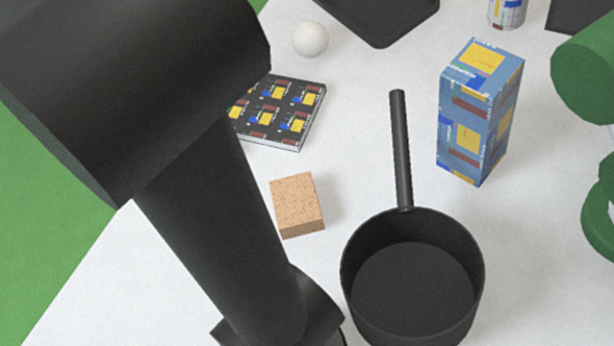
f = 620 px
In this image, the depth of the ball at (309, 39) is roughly 100.9cm.
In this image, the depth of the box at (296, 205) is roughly 87.0cm.
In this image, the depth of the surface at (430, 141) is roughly 93.4cm.
